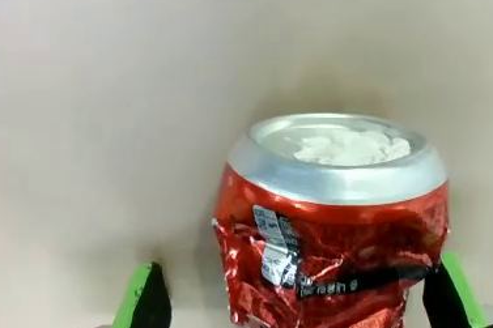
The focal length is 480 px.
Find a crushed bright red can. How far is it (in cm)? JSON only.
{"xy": [330, 217], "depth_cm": 10.0}
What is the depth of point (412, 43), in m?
0.133
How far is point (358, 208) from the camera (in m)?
0.099
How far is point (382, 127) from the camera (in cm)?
11.9
